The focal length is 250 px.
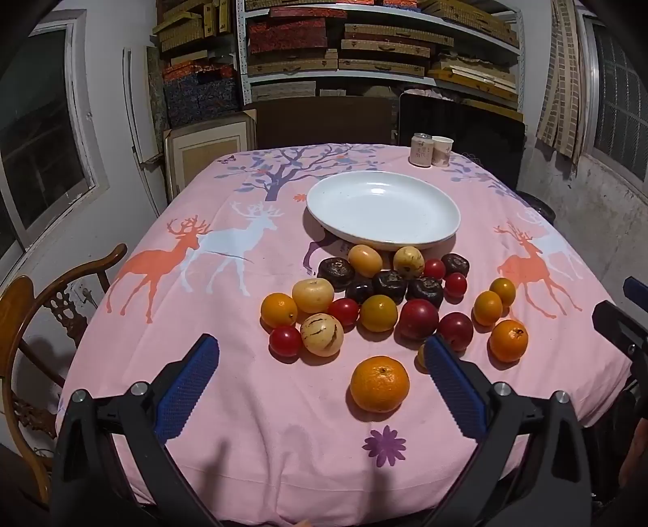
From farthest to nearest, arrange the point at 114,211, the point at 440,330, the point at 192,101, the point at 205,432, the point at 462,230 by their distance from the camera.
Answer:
the point at 192,101
the point at 114,211
the point at 462,230
the point at 440,330
the point at 205,432

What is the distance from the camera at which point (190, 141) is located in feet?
4.23

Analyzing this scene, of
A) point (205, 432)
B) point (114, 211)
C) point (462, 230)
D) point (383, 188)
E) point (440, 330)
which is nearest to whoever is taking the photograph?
point (205, 432)

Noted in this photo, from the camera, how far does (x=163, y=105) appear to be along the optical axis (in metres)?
1.21

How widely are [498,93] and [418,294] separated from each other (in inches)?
70.63

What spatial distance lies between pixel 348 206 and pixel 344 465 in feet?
1.26

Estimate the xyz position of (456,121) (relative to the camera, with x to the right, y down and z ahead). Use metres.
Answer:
(0.844, -0.905, 1.185)

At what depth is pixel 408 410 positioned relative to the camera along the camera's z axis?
0.570 ft

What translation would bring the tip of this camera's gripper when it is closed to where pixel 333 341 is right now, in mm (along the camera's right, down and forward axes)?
(12, 30, 80)

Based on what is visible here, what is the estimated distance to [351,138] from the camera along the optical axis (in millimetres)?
1374

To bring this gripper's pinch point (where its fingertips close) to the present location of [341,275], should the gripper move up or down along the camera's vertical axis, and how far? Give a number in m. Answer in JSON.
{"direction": "up", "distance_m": 0.025}

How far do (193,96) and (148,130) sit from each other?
37.6 centimetres

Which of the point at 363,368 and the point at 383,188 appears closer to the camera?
the point at 363,368

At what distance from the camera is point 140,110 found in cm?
101.7

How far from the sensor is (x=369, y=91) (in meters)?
1.27

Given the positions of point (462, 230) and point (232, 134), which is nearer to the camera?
point (462, 230)

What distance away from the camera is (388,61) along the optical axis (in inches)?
42.01

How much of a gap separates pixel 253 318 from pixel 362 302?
0.384 feet

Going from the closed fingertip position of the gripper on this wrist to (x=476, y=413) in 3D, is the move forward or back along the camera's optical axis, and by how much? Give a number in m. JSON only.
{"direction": "back", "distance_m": 0.074}

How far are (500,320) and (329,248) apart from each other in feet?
0.82

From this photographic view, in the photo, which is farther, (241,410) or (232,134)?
(232,134)

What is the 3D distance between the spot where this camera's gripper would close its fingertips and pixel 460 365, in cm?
7.5

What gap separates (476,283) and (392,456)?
243mm

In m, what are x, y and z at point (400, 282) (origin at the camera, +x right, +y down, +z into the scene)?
(0.090, 0.017, 0.269)

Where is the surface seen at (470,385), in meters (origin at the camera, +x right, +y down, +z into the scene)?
(0.051, 0.040, 0.067)

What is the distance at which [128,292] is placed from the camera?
0.27m

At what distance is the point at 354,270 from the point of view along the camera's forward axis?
0.969ft
